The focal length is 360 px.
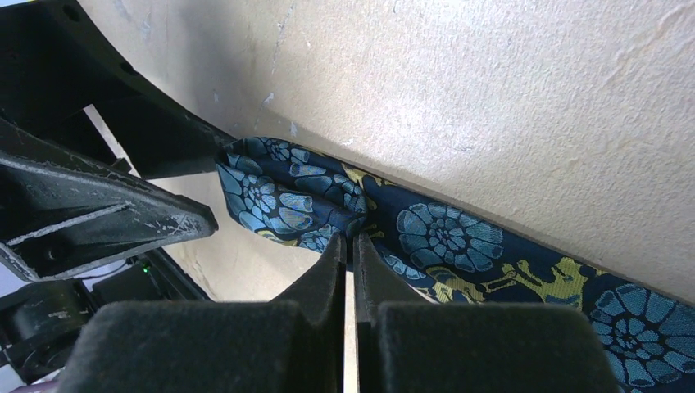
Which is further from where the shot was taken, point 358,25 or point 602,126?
point 358,25

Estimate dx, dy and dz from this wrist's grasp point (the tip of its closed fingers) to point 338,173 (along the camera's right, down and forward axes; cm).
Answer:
(-0.5, -2.8, 0.8)

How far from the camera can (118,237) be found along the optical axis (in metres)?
0.16

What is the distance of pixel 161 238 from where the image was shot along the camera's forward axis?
159mm

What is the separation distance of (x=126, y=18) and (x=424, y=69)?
0.25 m

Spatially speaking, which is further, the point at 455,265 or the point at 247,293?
the point at 247,293

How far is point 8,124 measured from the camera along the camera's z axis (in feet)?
0.43

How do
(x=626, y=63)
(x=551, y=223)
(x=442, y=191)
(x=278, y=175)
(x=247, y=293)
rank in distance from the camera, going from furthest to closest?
(x=247, y=293) → (x=278, y=175) → (x=442, y=191) → (x=551, y=223) → (x=626, y=63)

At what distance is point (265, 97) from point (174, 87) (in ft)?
0.34

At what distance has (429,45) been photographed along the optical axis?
0.392 feet

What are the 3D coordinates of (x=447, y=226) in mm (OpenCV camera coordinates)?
(34, 9, 130)

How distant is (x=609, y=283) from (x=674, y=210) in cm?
2.6

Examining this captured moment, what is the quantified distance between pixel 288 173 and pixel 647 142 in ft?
0.42

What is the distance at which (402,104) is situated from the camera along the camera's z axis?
0.14 metres

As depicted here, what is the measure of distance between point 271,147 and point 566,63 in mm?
125

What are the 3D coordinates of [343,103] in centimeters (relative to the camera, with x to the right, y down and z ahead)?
(-0.4, -4.3, 15.4)

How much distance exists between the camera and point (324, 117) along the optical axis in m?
0.16

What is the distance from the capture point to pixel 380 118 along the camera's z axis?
0.14 meters

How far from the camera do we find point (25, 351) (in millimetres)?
311

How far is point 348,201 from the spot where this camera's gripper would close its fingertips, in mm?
16

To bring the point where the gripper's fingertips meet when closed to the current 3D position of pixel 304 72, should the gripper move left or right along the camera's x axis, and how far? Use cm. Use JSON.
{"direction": "left", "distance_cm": 2.1}

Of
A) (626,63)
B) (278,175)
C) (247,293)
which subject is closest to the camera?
(626,63)

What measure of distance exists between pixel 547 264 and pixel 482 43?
0.07m

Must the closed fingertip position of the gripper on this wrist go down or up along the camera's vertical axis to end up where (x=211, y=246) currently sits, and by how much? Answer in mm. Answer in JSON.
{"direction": "down", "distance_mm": 23}

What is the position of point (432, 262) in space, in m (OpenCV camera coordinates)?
(0.030, 0.023, 0.137)

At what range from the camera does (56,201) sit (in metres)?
0.15

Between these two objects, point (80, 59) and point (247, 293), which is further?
point (247, 293)
